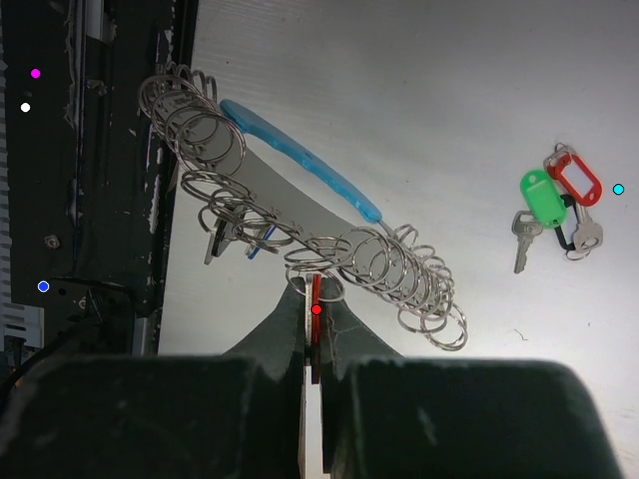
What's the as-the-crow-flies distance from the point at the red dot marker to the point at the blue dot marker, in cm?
The distance separating the point at the red dot marker and the point at the blue dot marker is roughly 30.6 centimetres.

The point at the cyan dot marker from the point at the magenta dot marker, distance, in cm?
distance from the point at the cyan dot marker to the point at the magenta dot marker is roughly 43.8 centimetres

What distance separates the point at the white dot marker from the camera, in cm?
The picture puts the point at the white dot marker at a depth of 27.6 centimetres.

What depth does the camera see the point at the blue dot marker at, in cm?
Measured from the camera, the point at the blue dot marker is 31.5 centimetres away.

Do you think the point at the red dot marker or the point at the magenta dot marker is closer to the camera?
From the camera's viewpoint, the closer of the point at the red dot marker and the point at the magenta dot marker is the point at the red dot marker.

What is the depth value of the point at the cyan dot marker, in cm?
The range from the camera to the point at the cyan dot marker is 29.9 centimetres.

